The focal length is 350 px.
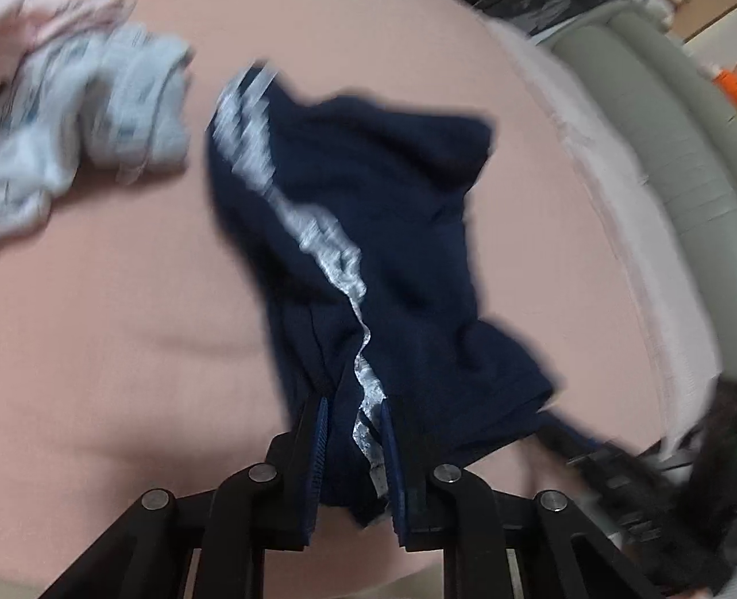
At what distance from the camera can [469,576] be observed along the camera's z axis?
0.146 feet

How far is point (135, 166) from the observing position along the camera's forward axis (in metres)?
0.15

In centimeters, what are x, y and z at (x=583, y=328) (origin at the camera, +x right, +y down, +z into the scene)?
(23.6, 2.9, 33.7)

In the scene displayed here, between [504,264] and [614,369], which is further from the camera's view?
[614,369]

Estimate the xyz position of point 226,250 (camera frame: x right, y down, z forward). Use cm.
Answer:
(-7.0, -2.5, 16.5)

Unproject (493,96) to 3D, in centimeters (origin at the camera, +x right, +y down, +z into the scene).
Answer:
(21.2, -34.0, 50.0)

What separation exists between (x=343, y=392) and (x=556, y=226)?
0.39 metres

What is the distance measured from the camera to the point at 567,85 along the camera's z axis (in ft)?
2.78

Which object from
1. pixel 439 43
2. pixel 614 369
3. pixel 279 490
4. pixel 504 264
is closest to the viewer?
pixel 279 490

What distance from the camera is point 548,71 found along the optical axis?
82.7 cm

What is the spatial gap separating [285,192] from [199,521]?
148mm

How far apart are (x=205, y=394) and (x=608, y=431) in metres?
0.38

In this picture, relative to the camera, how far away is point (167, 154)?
0.15 metres

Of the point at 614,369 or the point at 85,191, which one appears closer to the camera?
the point at 85,191

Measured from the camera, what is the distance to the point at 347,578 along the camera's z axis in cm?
12.9

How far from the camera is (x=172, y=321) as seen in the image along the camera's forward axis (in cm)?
13.9

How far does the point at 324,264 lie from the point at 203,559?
0.393 ft

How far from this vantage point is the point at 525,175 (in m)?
0.41

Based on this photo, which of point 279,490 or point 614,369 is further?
point 614,369

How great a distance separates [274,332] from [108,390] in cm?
7.7

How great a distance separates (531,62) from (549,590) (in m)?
1.15

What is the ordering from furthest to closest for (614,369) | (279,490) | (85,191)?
(614,369)
(85,191)
(279,490)

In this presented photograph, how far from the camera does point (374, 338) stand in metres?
0.15
